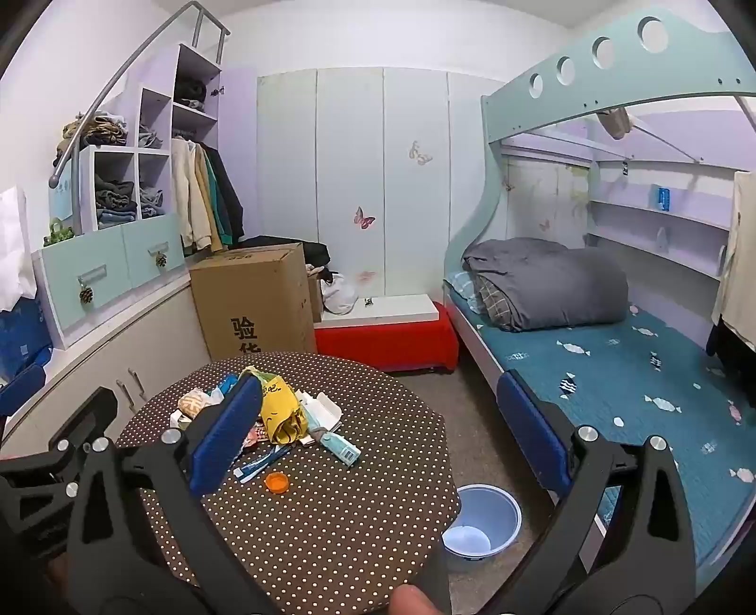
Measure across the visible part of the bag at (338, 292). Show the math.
Actual size ~ 23.7 cm
Edge pixels: (336, 273), (342, 314)
Size in pixels = sqrt((342 - 336)**2 + (314 - 273)**2) = 41 px
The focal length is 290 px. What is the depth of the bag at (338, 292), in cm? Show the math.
Distance = focal length * actual size / size in pixels = 290 * 23.7 / 41 = 167.6 cm
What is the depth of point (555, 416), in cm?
7.5
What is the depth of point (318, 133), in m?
1.52
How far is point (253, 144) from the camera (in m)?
1.44
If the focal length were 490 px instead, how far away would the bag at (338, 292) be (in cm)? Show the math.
Distance = focal length * actual size / size in pixels = 490 * 23.7 / 41 = 283.2 cm
